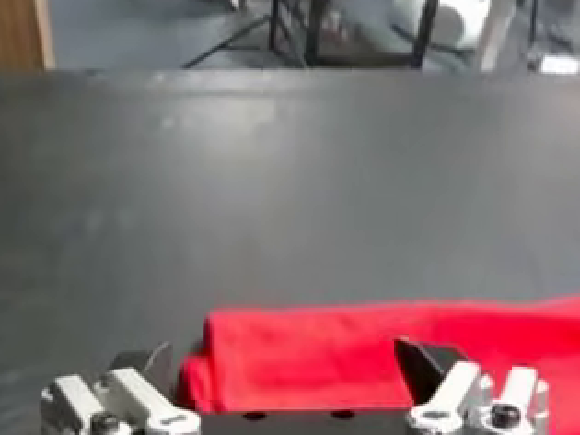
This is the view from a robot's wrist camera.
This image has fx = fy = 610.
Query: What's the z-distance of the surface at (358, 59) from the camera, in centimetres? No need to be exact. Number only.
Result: 264
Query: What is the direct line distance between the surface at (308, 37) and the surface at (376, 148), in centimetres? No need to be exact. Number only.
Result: 195
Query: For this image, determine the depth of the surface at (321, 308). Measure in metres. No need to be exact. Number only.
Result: 0.33
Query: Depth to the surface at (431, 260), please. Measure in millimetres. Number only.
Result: 400
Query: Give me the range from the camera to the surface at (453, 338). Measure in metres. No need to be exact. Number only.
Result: 0.33
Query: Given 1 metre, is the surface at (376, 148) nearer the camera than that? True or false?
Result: true
